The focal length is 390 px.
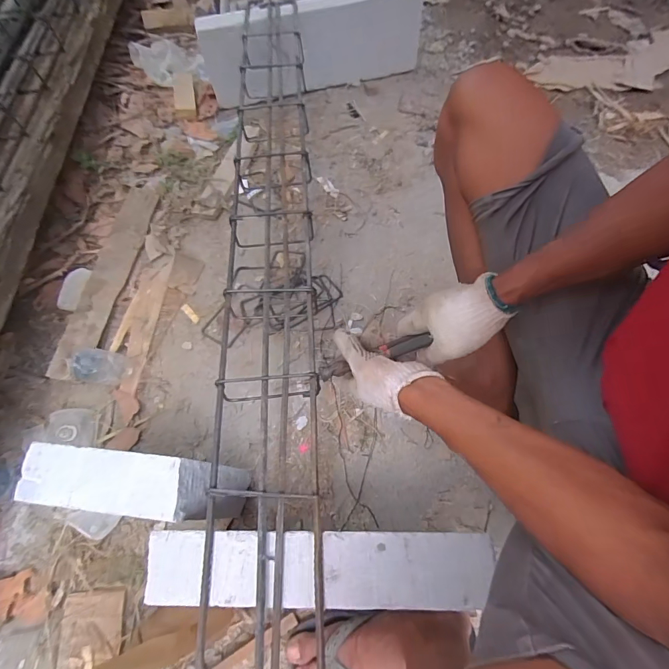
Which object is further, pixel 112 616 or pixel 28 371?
pixel 28 371

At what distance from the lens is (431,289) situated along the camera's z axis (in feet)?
2.68

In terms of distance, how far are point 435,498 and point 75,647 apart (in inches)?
22.24

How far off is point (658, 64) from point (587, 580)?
4.593ft

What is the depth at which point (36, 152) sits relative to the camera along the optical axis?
2.521 ft

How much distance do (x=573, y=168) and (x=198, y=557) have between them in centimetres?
61.1

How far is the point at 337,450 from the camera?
684 millimetres

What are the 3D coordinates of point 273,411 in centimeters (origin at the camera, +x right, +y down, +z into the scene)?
(-11.2, 14.2, 73.0)

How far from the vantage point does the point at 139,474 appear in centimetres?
48.8

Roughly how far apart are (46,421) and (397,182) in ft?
2.90

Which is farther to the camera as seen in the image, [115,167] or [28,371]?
[115,167]

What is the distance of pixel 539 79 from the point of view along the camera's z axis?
112.3 cm

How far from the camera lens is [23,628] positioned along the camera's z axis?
58.0 cm

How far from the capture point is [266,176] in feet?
3.17

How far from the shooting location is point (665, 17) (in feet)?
3.85

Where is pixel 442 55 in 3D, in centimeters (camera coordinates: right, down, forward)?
(32.8, -85.0, 120.1)

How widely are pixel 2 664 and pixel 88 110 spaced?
3.668 feet

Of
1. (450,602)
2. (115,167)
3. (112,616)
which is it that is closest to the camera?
(450,602)

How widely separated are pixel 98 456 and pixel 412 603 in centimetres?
41.0

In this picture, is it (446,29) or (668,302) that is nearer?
(668,302)

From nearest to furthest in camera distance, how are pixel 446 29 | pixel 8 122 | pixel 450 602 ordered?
pixel 450 602 → pixel 8 122 → pixel 446 29

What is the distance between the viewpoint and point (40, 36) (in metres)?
0.84

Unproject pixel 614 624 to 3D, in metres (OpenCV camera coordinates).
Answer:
(0.181, 0.187, 0.254)
